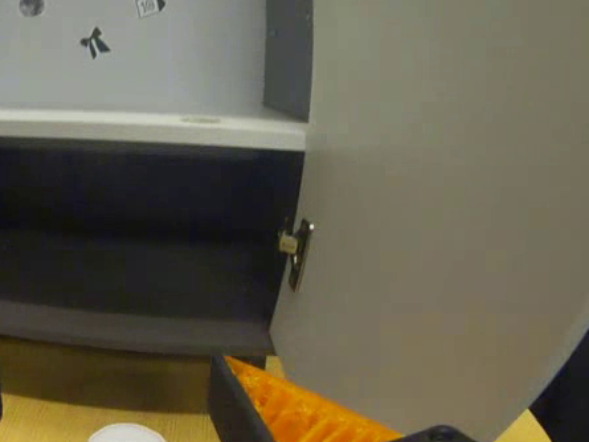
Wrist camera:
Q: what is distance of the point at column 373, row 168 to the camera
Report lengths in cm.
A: Roughly 23.6 centimetres from the viewpoint.
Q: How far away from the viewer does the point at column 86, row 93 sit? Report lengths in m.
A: Its depth is about 0.494 metres.
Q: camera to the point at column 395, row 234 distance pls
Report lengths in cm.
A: 21.6 centimetres, roughly.
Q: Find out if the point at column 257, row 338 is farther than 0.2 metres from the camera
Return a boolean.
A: True
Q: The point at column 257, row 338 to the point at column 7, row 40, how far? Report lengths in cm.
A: Roughly 52.9 centimetres in a straight line.
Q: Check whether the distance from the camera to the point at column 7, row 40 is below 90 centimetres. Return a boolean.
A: True
